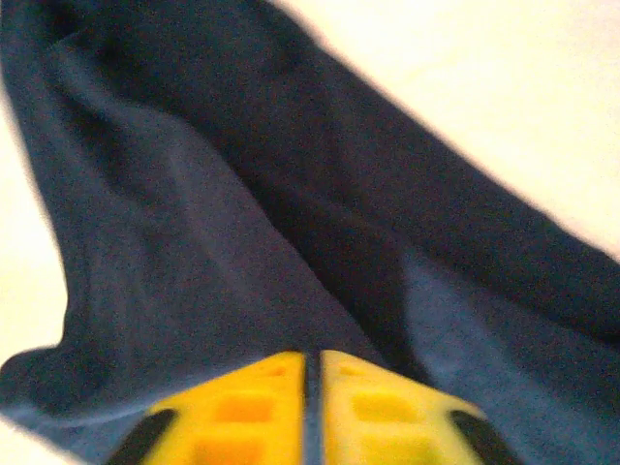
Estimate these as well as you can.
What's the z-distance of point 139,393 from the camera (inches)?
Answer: 7.5 inches.
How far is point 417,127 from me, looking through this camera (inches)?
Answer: 7.0 inches.
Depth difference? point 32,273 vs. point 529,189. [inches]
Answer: 2.1 inches.
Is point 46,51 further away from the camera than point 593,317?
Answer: Yes.
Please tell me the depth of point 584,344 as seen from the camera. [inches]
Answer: 6.4 inches.
